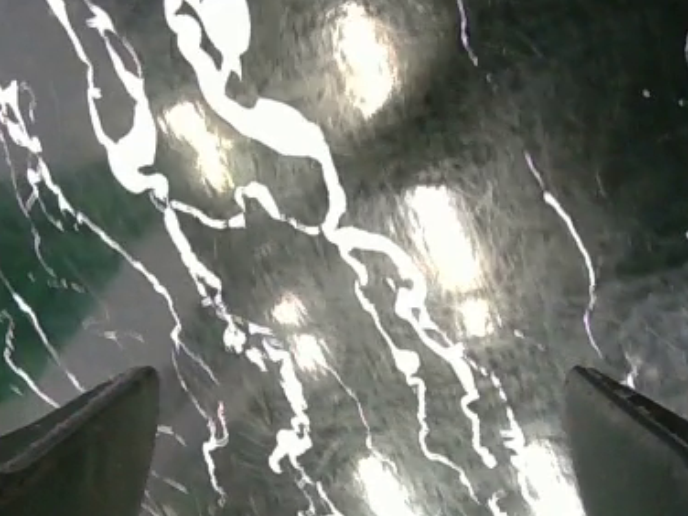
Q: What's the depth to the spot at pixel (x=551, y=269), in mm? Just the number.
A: 167
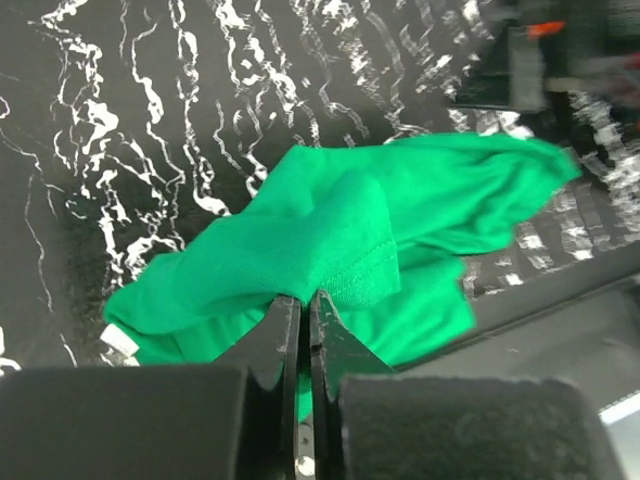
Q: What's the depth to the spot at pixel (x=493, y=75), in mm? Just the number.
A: 303
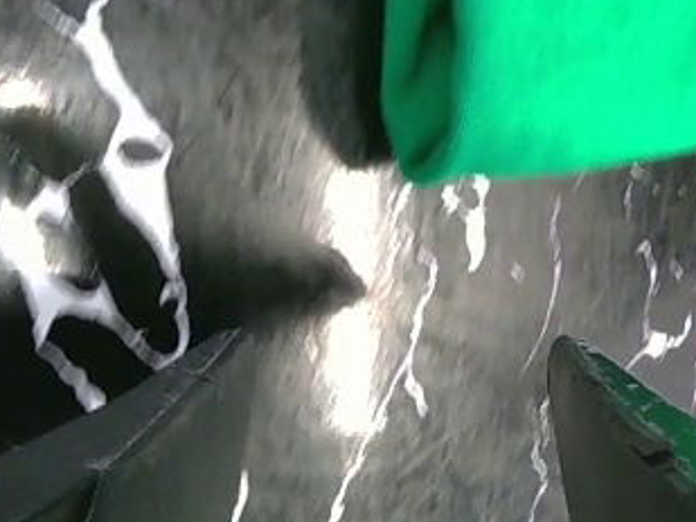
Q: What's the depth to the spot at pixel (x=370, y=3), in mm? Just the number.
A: 155
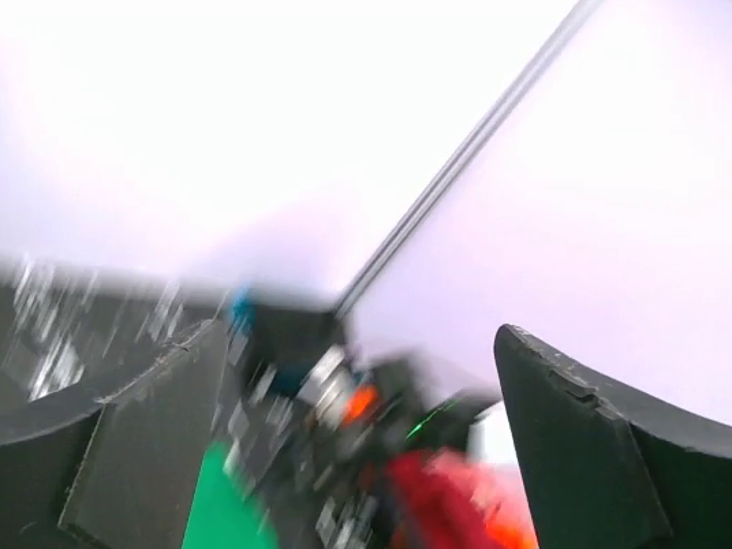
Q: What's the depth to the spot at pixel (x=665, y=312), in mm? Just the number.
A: 840
